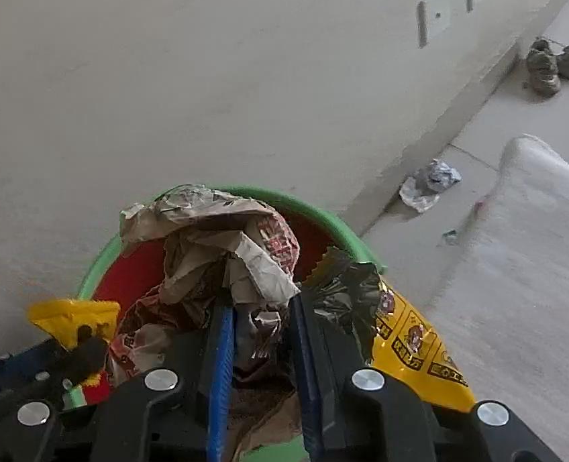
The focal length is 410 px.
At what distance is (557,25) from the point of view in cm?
99.2

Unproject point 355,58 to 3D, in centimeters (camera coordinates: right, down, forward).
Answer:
(10.4, -24.4, 54.4)

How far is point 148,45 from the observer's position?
34.7cm

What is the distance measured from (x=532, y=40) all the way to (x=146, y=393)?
1320 millimetres

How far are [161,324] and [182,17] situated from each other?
329mm

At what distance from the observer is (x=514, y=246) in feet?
0.866

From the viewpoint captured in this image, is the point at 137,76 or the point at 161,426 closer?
the point at 161,426

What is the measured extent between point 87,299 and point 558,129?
1001mm

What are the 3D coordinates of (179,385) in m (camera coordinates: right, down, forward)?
(-0.020, 0.031, 0.077)

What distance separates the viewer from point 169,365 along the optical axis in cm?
8.6

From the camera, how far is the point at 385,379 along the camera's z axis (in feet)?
0.261

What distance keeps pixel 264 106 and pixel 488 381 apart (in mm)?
391

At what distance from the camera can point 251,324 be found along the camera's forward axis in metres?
0.113

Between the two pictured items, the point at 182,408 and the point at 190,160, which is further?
the point at 190,160

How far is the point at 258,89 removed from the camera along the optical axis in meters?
0.466

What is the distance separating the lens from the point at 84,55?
0.312m

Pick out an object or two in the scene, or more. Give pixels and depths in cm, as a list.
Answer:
- crumpled silver wrapper [426, 182]: 80.6 cm
- crumpled brown paper wrapper [206, 237]: 12.2 cm
- yellow foil packet [419, 345]: 11.6 cm

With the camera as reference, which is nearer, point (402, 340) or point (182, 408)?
point (182, 408)
